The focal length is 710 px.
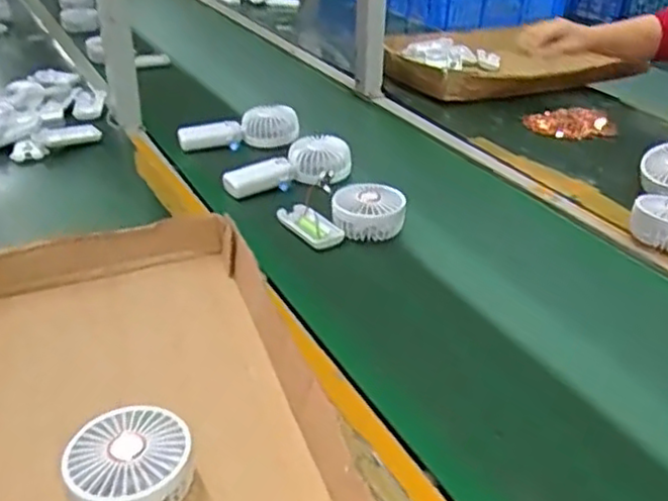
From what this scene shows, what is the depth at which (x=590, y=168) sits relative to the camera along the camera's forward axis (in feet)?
3.584

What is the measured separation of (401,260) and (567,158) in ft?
1.412

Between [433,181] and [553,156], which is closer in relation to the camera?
[433,181]

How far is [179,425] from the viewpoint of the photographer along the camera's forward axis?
517 millimetres

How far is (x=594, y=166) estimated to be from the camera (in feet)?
3.580

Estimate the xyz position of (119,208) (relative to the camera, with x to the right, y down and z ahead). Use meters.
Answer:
(-0.303, -0.059, 1.008)

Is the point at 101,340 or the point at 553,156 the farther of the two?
the point at 553,156

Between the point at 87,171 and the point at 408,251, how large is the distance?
1.741 ft

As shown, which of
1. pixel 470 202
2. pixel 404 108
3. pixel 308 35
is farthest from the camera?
pixel 308 35

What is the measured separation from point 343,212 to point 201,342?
0.864 ft

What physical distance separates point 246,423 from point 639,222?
21.42 inches

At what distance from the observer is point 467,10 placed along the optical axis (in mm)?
2001

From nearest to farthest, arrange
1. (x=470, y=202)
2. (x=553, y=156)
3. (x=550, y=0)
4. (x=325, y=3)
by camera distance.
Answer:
(x=470, y=202) < (x=553, y=156) < (x=550, y=0) < (x=325, y=3)

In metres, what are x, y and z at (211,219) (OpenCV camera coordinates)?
(-0.133, -0.034, 0.778)

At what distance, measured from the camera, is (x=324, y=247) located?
2.759 ft

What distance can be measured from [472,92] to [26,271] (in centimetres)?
87.2

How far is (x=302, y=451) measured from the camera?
1.761 ft

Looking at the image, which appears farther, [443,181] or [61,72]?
[61,72]

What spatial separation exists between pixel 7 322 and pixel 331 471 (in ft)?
1.276

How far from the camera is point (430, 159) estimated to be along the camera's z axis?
1.054 meters

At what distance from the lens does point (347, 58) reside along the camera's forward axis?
161.3cm

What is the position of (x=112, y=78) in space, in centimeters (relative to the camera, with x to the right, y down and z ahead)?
(-34.7, -27.0, 111.6)

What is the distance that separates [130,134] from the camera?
1.102 metres
